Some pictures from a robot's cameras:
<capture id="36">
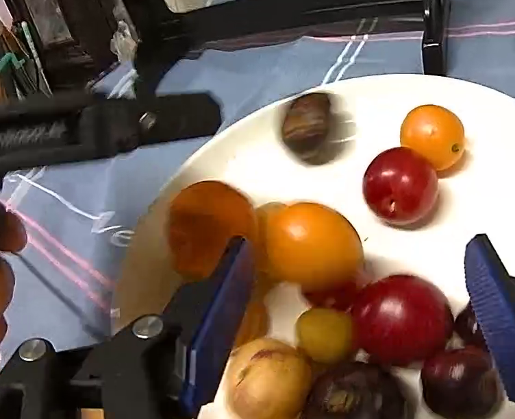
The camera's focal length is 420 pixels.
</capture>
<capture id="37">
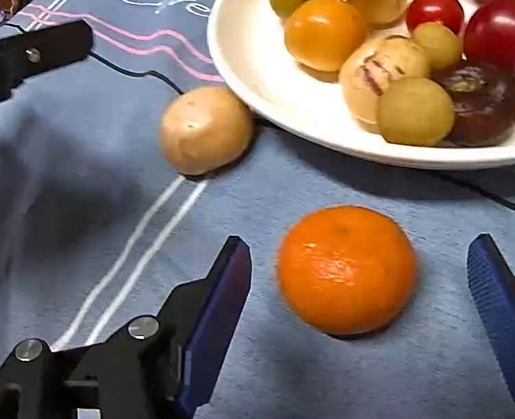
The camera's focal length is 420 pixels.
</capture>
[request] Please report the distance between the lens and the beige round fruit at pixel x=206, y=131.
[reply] 0.181 m.
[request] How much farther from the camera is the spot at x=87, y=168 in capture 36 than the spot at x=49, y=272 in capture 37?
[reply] 0.223 m.
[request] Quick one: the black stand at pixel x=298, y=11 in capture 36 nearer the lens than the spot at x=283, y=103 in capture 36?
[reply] No.
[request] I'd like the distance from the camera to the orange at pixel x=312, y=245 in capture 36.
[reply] 0.178 m.
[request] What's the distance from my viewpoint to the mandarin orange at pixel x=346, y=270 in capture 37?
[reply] 0.119 m.
